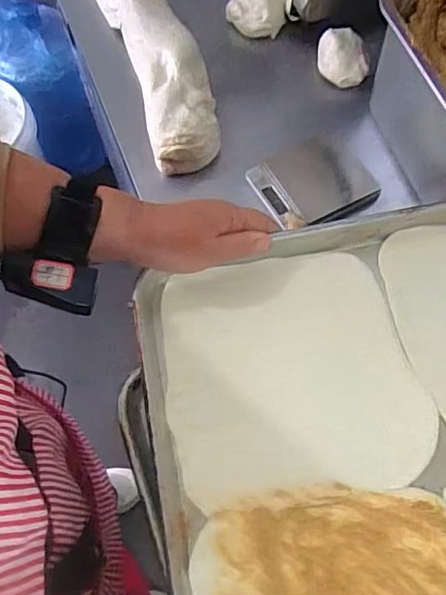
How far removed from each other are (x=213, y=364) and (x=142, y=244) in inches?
4.40

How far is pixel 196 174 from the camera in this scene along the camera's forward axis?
65.7cm

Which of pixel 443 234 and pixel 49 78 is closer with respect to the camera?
pixel 443 234

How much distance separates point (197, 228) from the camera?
1.287 feet

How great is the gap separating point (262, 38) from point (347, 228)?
0.430 meters

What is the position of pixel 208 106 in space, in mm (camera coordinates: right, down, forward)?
(-19, -237, 649)

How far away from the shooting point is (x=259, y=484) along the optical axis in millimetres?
379

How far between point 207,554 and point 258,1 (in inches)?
26.82

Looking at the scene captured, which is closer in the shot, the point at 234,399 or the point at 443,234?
the point at 234,399

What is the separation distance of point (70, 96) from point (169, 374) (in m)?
1.072

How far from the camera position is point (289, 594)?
34.9 centimetres

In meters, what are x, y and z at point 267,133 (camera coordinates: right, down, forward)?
(0.067, -0.253, 0.810)

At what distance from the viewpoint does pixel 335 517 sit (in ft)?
1.208

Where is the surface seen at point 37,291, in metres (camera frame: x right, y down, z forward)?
(-0.138, -0.004, 0.379)

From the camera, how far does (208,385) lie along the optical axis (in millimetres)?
412

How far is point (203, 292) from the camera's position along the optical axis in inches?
17.44

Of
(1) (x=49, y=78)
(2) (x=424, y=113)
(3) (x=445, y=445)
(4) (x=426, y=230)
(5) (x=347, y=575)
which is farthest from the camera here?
(1) (x=49, y=78)

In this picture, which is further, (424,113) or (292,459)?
(424,113)

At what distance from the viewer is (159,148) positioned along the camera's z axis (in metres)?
0.616

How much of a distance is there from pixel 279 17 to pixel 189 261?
1.623ft

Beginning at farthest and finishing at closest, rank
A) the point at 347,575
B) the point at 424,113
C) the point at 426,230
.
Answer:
the point at 424,113, the point at 426,230, the point at 347,575

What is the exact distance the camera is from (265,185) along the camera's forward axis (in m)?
0.622

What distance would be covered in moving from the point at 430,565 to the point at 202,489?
161 mm
